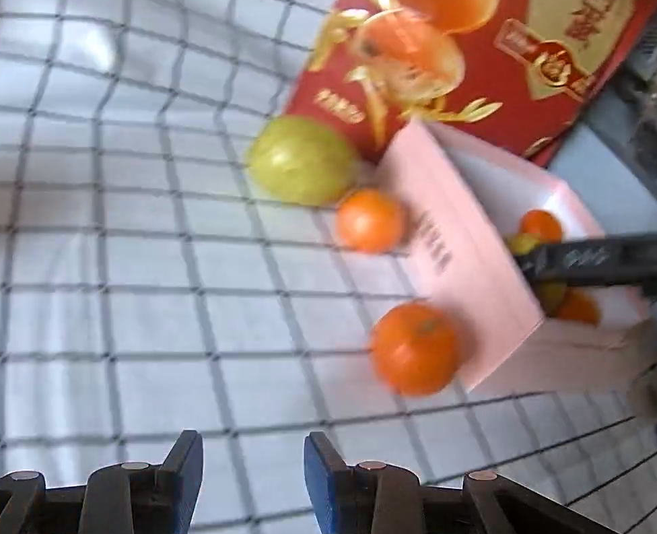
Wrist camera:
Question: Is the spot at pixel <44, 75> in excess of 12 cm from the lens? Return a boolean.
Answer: True

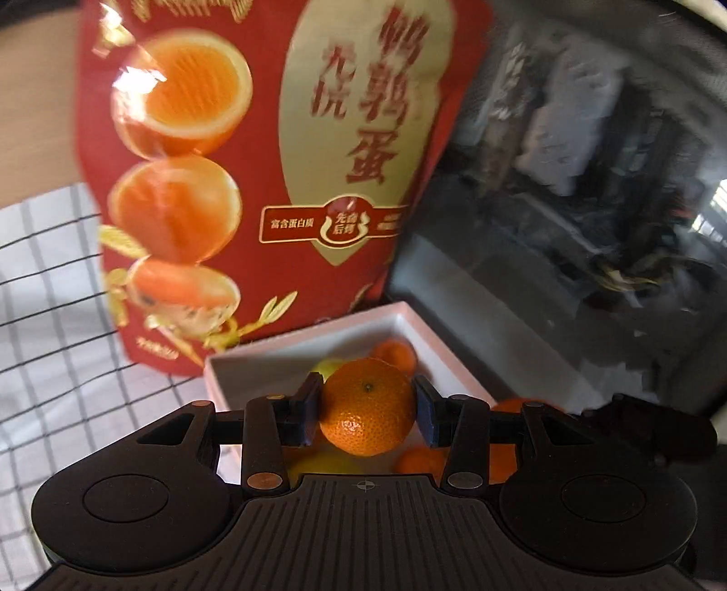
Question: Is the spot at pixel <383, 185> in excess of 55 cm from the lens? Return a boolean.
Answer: False

